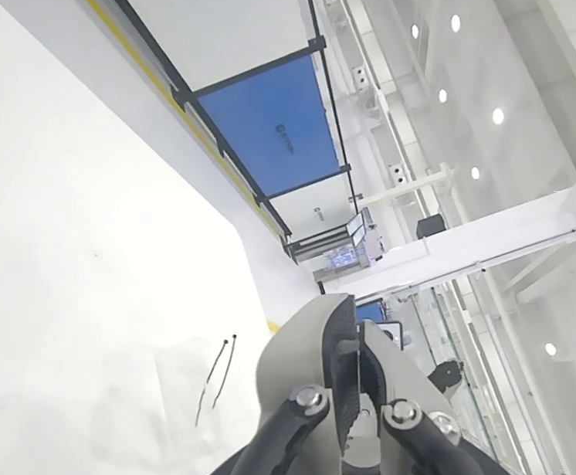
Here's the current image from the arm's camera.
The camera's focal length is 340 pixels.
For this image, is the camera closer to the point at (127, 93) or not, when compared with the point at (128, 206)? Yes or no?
No
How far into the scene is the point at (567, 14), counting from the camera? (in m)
2.99m
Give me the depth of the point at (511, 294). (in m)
4.12m
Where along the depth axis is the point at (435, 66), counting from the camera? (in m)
4.74m
